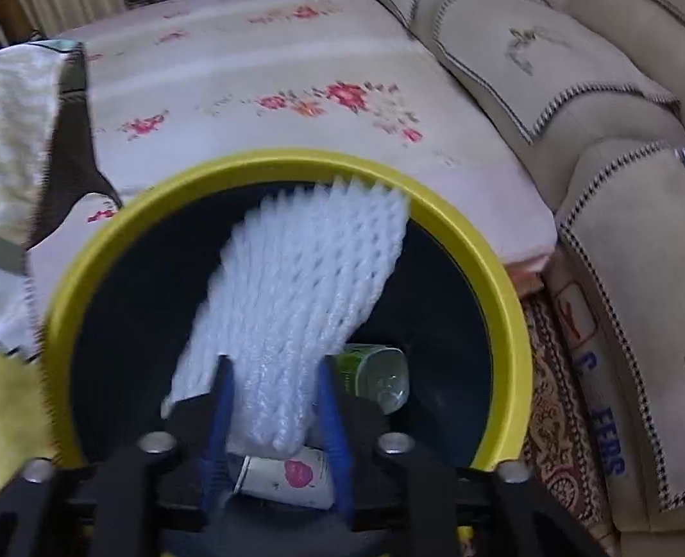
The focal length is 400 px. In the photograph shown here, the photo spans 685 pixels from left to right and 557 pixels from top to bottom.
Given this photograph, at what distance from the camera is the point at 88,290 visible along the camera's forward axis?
177mm

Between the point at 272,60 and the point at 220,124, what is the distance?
0.387m

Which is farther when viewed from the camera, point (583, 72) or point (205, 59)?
point (205, 59)

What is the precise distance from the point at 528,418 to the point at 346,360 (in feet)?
0.479

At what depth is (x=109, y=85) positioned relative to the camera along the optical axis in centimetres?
112.3

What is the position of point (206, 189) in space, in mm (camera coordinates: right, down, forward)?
(-78, -52, 214)

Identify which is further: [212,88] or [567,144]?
[212,88]

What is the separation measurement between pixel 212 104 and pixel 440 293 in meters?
1.037

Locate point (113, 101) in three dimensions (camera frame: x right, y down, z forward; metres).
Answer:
(-0.741, -0.600, 1.059)

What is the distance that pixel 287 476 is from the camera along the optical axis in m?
0.288

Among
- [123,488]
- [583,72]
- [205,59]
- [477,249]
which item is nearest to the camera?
[123,488]

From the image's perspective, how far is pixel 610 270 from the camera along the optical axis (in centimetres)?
60.8

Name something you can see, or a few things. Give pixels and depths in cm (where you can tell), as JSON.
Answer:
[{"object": "green bottle", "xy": [374, 371], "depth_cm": 27.5}, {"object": "white cup", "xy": [285, 477], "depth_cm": 28.8}, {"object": "sofa", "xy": [631, 172]}, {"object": "white foam net", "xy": [310, 269]}]

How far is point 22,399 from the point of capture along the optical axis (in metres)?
0.107

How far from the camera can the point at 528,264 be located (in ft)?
2.642

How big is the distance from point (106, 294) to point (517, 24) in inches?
43.35

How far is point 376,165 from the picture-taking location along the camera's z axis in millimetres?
215

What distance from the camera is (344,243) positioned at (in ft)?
0.600
